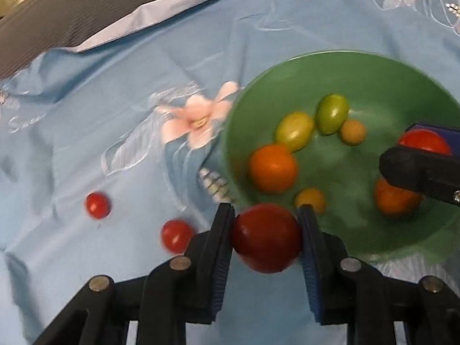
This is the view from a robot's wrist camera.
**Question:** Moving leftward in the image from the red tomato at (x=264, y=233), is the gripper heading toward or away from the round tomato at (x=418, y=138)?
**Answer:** away from

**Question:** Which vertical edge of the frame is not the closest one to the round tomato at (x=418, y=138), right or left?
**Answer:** left

